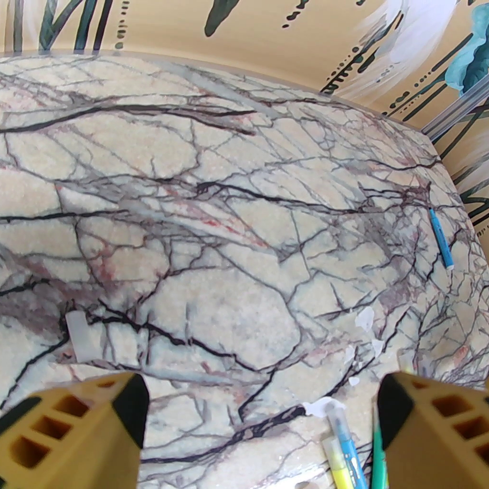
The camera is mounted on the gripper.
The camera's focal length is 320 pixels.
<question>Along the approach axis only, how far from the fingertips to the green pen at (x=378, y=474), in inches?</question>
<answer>1.3 inches</answer>
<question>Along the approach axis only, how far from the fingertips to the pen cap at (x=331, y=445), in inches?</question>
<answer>2.4 inches</answer>
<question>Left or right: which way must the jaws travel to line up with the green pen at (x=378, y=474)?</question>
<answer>Right</answer>
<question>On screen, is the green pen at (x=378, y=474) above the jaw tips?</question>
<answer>No</answer>
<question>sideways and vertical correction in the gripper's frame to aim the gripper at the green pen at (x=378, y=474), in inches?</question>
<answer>Right 5.0 inches; down 9.9 inches</answer>
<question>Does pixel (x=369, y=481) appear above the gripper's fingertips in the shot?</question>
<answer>No</answer>
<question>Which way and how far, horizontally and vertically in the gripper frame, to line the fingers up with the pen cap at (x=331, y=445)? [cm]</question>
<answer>Right 7.1 centimetres; down 20.0 centimetres</answer>
